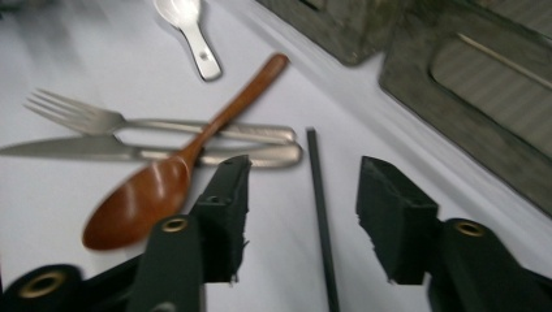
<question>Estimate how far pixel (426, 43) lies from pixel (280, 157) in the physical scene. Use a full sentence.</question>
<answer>The real-world distance between pixel (280, 157) and pixel (426, 43) is approximately 10.4 centimetres.</answer>
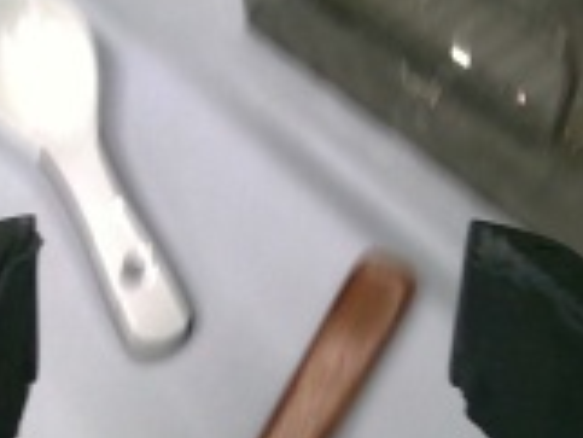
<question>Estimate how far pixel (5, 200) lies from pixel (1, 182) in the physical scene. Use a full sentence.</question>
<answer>The real-world distance between pixel (1, 182) and pixel (5, 200) is approximately 0.8 centimetres.</answer>
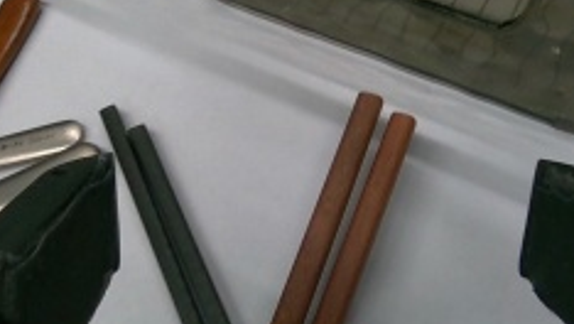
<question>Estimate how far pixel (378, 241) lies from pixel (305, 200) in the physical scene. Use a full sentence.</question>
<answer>The real-world distance between pixel (305, 200) and pixel (378, 241) is approximately 2.5 centimetres.</answer>
